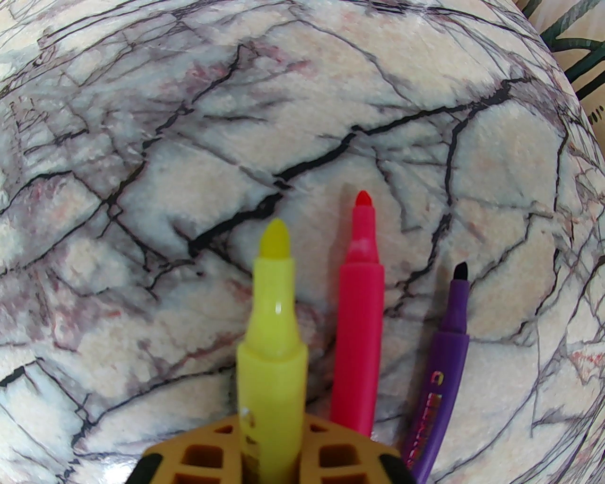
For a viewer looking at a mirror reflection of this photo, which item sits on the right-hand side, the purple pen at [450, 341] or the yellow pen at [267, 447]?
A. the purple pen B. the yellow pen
B
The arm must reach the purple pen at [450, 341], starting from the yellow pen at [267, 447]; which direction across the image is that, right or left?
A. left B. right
B
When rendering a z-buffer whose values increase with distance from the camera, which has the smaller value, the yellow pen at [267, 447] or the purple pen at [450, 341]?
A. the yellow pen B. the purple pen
A
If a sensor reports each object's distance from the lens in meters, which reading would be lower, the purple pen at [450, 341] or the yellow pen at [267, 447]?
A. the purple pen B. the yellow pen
B
